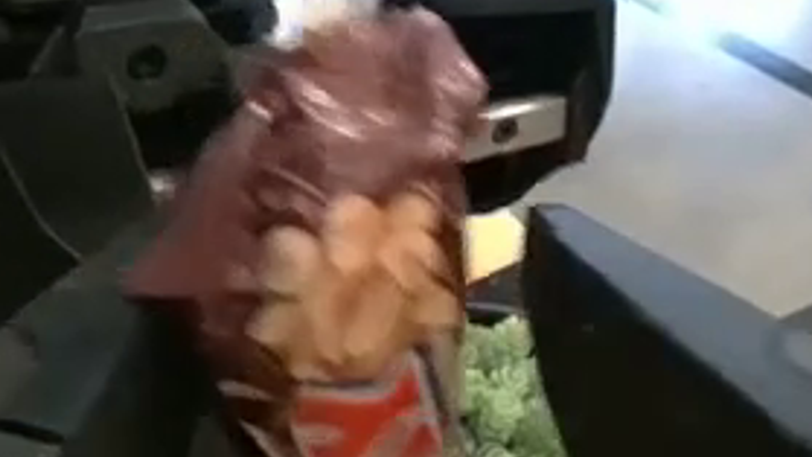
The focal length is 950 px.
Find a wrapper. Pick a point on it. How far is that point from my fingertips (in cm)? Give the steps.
Where the fingertips would meet: pixel (390, 258), depth ≈ 10.9 cm
Wrapper: pixel (307, 257), depth ≈ 7.9 cm
Forward = object depth − fingertip depth = 7.9 − 10.9 = -3.0 cm
Right of the fingertips ≈ -1.0 cm
Down from the fingertips ≈ -0.5 cm
Straight-line distance = √(forward² + right² + down²) = √((-3.0)² + (-1.0)² + (-0.5)²) = 3.2 cm
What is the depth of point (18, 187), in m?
0.129
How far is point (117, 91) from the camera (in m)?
0.141
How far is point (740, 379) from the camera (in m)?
0.068
